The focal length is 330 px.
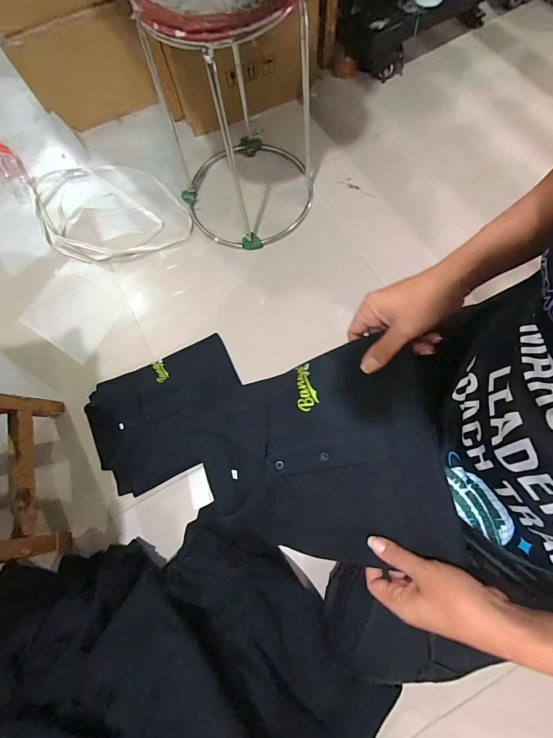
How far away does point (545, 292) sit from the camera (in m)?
0.231

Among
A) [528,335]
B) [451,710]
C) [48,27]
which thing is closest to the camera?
[528,335]

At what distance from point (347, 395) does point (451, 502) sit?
0.176 m

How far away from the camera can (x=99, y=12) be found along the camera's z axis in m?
0.785

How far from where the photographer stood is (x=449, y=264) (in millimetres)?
358

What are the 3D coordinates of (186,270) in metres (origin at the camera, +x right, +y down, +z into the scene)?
(-0.239, -0.260, 0.882)

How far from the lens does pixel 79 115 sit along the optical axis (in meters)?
1.069

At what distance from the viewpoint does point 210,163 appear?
2.955 feet

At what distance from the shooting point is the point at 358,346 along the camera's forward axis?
1.366ft

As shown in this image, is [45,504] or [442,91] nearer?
[45,504]

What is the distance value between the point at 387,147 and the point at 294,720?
1.366m

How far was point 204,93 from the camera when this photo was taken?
920mm

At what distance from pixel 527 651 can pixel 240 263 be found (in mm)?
847

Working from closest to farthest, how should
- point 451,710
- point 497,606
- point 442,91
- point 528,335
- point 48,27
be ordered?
point 528,335 < point 497,606 < point 451,710 < point 48,27 < point 442,91

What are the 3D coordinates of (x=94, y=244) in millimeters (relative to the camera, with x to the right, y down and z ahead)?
(-492, -336, 900)

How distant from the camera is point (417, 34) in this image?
1000 mm

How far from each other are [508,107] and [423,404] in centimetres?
121.4

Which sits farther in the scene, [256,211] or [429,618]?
[256,211]

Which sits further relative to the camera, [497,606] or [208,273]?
[208,273]

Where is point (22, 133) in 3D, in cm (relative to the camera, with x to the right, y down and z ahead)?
(-74.4, -68.9, 97.5)

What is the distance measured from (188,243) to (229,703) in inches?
37.90

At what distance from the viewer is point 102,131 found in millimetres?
1000

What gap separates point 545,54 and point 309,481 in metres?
1.495
